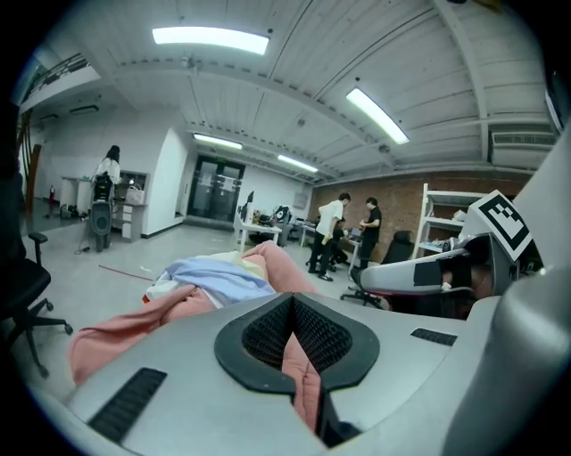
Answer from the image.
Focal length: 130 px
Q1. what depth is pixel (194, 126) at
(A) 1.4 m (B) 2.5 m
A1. B

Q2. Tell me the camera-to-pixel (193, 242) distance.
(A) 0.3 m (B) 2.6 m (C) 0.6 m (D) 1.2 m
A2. B

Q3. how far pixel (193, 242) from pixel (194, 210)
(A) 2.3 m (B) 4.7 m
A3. A

